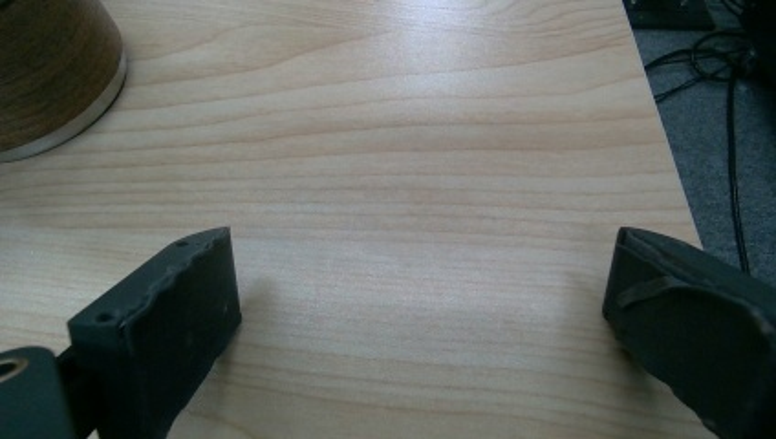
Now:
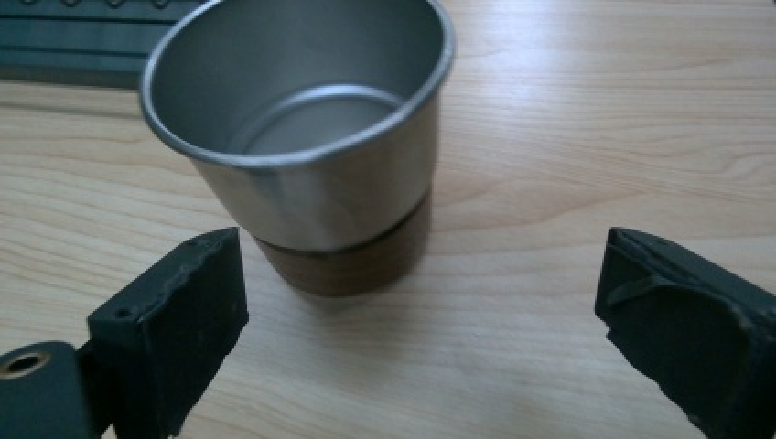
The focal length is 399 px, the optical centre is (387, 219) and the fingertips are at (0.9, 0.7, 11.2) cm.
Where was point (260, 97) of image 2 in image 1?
out of view
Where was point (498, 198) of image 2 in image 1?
[224, 46]
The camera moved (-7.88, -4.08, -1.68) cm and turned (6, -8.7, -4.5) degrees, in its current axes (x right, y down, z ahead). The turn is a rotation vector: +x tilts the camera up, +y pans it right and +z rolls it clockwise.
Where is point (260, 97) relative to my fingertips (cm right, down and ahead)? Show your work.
Same point in image 1: out of view, so can't triangulate
Depth ≈ 13.7 cm
Right of the camera = (x - centre x) × depth / focal length = (260 - 387) × 13.7 / 399 = -4.4 cm
Down from the camera = (y - centre y) × depth / focal length = (97 - 219) × 13.7 / 399 = -4.2 cm
From the fingertips = (right, down, depth) - fingertips = (-4.4, -4.2, 13.7) - (0.9, 0.7, 11.2) = (-5.3, -4.9, 2.5) cm
Between the fingers? no
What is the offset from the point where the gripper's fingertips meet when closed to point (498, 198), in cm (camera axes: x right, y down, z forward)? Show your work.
Same point in image 1: (224, 46)
Lens distortion: small
Without the rotation = (224, 46) rotated by (-6, 8.7, 4.5) degrees = (307, 91)
Disparity in x = 307 - 498 = -191 px
Pixels from centre = 307 - 387 = -80 px
Depth = (focal length × move right - pixels from centre × move ahead) / disparity = (399 × (-7.88) - (-80) × (-1.68)) / (-191) = (-3144.12 - 134.4) / (-191) = -3278.52 / (-191) = 17.2 cm
Right of the camera = (x - centre x) × depth / focal length = (498 - 387) × 17.2 / 399 = 4.8 cm
Down from the camera = (y - centre y) × depth / focal length = (198 - 219) × 17.2 / 399 = -0.9 cm
From the fingertips = (right, down, depth) - fingertips = (4.8, -0.9, 17.2) - (0.9, 0.7, 11.2) = (3.9, -1.6, 6.0) cm
Between the fingers? no
